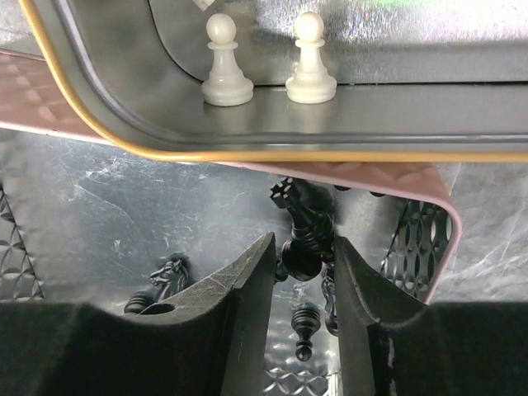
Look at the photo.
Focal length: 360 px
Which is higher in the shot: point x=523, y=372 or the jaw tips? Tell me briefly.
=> In the shot, the jaw tips appear higher than point x=523, y=372.
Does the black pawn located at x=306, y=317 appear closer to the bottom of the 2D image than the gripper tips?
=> Yes.
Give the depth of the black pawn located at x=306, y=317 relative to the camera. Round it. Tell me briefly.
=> About 19cm from the camera.
